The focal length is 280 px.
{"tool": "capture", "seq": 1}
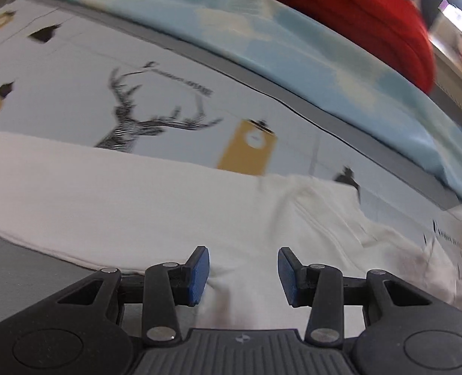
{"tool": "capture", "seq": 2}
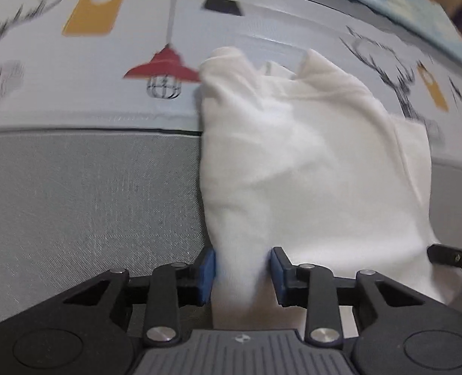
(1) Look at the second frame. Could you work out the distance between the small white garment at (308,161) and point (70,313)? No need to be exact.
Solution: The distance from the small white garment at (308,161) to point (70,313) is 0.18 meters.
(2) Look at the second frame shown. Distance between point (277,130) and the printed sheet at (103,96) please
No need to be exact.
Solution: The actual distance between point (277,130) and the printed sheet at (103,96) is close to 0.16 meters.
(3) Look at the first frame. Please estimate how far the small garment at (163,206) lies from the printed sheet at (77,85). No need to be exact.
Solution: The vector from the small garment at (163,206) to the printed sheet at (77,85) has a length of 0.23 meters.
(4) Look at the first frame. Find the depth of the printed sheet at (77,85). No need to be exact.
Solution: The distance from the camera to the printed sheet at (77,85) comes out to 0.35 meters.
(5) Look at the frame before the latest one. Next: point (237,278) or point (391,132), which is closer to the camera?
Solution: Looking at point (237,278) and point (391,132), the camera sits closer to point (237,278).
